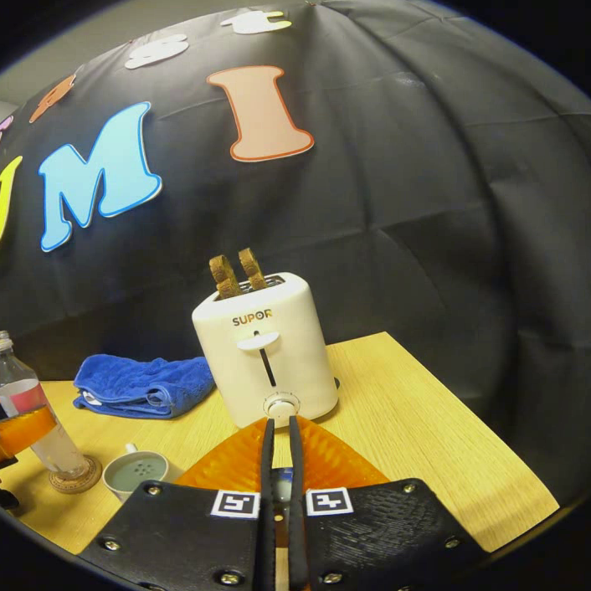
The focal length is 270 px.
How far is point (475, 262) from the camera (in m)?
0.347
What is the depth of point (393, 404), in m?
0.250
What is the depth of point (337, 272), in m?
0.476
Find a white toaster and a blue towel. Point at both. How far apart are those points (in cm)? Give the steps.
White toaster: pixel (256, 326), depth ≈ 23.1 cm
Blue towel: pixel (130, 389), depth ≈ 37.4 cm
Difference across the image ≈ 26.5 cm
Depth difference = 37.4 − 23.1 = 14.3 cm
Total distance = √(difference across the image² + depth difference²) = √(26.5² + 14.3²) = 30.1 cm
